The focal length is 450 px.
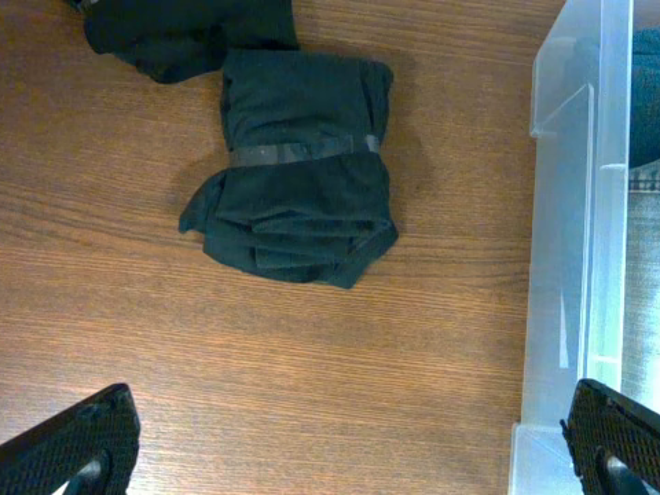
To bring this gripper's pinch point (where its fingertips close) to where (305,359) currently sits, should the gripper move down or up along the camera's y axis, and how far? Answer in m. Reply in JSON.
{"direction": "down", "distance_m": 0.045}

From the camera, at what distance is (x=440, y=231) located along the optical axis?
31.9 cm

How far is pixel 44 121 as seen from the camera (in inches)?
13.64

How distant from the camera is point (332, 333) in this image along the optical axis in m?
0.32

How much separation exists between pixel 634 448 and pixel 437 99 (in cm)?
29.8

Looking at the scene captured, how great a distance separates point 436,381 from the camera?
0.31 m

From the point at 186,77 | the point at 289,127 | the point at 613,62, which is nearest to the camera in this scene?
the point at 613,62

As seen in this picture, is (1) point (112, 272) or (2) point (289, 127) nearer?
(2) point (289, 127)

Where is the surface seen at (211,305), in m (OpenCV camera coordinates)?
(-0.084, 0.042, 0.324)

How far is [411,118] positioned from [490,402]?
0.695 feet

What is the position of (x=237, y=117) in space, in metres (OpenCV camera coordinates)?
(-0.062, -0.087, 0.304)

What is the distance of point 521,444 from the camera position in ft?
0.97

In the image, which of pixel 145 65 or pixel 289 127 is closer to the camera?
pixel 289 127

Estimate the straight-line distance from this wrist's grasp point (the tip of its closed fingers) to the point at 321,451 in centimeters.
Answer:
24.0

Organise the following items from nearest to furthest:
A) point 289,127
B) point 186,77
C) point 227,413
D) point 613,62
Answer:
point 613,62 < point 289,127 < point 227,413 < point 186,77

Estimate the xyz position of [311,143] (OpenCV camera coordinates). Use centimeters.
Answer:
(-1.2, -6.7, 29.1)

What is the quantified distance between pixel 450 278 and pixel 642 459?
0.820 ft

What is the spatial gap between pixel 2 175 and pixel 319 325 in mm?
261

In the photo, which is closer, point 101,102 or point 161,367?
point 161,367

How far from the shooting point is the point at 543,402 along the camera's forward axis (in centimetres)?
26.9

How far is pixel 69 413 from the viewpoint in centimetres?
8.1

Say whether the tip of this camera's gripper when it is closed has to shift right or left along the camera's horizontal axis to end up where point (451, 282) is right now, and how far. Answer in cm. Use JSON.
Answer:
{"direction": "right", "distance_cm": 8.2}

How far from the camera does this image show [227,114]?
0.31 m

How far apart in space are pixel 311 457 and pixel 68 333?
19.4 centimetres

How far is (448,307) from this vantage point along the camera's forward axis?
0.31m

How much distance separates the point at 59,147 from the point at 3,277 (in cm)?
10.2

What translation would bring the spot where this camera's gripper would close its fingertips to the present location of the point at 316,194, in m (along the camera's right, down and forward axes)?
(-0.013, -0.067, 0.188)
